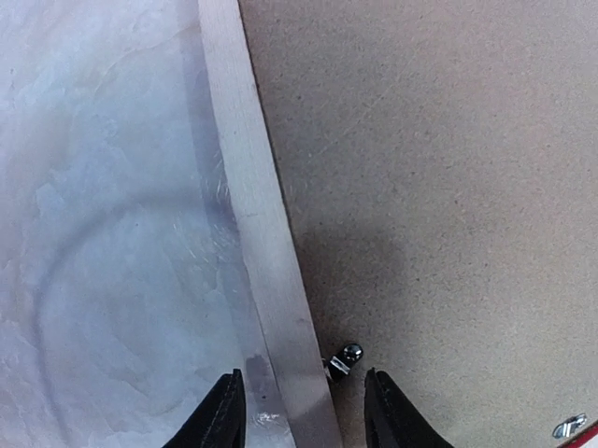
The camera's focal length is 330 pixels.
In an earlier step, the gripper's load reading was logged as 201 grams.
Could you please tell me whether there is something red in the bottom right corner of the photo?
Yes, there is.
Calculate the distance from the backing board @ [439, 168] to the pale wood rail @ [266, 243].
6.5 centimeters
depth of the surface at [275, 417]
11.5 centimeters
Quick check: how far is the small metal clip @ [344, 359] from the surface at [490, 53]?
13.5 centimeters
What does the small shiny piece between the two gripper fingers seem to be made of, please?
Metal
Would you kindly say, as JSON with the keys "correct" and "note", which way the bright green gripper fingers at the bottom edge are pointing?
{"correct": false, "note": "The gripper fingers are black, not bright green; they point upwards into the photo."}
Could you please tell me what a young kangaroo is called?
A young kangaroo is called a joey.
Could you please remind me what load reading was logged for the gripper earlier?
201 grams
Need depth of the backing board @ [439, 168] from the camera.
10.8 centimeters
